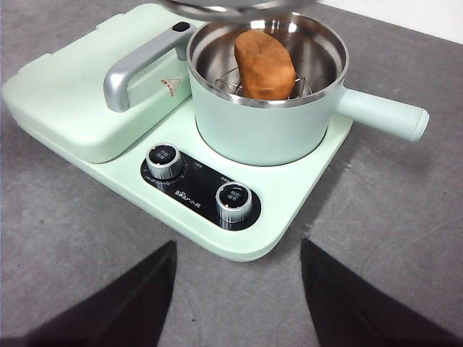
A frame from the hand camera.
Project the fingertip-to-handle at (176, 37) vector onto the approach axis: how long is it? (Unit: inches)
11.1 in

What is the fingertip distance to the orange-brown wrinkled potato? (Unit: inches)
9.1 in

Checking alignment with the handle at (176, 37): does the arm go left or right?
left

In the wrist camera's image, what's the vertical gap between the lid at (230, 11) and the gripper's pointing direction? (Unit: inches)
up by 3.9 in

